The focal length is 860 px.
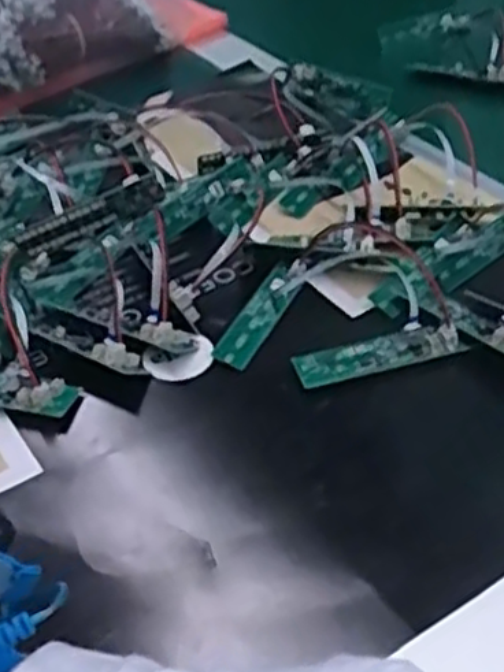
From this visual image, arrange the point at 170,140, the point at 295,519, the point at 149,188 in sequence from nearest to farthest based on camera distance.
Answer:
the point at 295,519 < the point at 149,188 < the point at 170,140

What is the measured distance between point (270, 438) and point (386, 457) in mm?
50

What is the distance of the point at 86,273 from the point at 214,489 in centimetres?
15.8

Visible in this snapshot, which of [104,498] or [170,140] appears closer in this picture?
[104,498]

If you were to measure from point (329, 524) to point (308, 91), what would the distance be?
0.376 meters

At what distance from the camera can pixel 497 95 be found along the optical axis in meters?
0.645

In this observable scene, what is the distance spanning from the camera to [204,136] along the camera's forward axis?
0.544 m

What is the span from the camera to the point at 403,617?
0.289m

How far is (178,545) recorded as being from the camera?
1.064 feet

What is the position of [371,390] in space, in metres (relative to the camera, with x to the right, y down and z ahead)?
(0.054, 0.025, 0.384)

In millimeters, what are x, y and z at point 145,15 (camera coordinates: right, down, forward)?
(-80, -240, 676)

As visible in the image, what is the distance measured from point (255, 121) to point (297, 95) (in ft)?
0.117

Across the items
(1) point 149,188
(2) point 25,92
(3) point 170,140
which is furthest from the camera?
(2) point 25,92

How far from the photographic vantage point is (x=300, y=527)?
12.92 inches

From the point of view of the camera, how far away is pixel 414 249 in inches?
17.89

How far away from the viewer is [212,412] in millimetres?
383

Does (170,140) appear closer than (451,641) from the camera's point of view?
No

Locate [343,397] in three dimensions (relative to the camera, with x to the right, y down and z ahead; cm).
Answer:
(4.1, 2.8, 38.2)

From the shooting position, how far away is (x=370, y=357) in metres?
0.391

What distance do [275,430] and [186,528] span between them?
6.3 cm

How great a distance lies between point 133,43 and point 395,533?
48.8 centimetres

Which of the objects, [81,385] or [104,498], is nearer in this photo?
[104,498]

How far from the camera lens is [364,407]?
1.237 ft
